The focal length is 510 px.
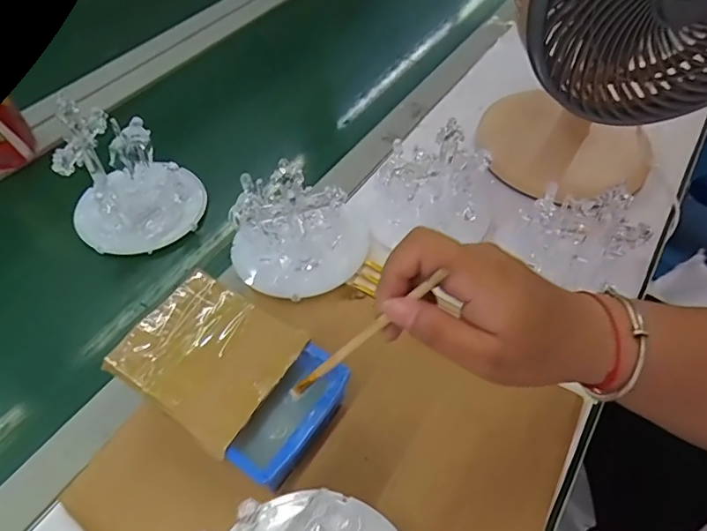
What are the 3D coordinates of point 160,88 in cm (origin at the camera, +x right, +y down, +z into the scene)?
(-44.4, -40.8, 117.6)

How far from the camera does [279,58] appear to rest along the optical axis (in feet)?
3.813

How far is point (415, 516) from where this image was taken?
0.364 meters

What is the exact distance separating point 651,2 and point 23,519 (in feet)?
1.956

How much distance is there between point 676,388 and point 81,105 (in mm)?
1181

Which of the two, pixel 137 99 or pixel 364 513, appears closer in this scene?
pixel 364 513

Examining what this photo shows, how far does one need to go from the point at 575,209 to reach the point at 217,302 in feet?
1.113

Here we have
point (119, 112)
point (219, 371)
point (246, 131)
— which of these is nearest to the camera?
point (219, 371)

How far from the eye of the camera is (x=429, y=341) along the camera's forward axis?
0.843 ft

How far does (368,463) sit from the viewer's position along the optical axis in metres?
0.378

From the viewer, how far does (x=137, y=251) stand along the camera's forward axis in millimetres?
512

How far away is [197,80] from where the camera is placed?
1176 millimetres

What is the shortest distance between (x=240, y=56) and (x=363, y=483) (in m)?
1.025

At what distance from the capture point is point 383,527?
0.314m

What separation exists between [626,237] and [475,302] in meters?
0.228

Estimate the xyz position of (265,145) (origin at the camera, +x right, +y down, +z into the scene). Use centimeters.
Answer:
(-23.0, -31.5, 133.6)

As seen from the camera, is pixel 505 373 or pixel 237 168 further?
pixel 237 168

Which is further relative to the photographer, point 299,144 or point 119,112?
point 299,144

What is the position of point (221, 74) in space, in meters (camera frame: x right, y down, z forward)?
(-0.302, -0.438, 1.170)

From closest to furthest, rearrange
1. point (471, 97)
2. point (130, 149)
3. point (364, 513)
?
point (364, 513)
point (130, 149)
point (471, 97)

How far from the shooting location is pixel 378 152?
0.601 m

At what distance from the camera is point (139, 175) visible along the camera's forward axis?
0.547m

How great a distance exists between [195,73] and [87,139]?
0.746 metres
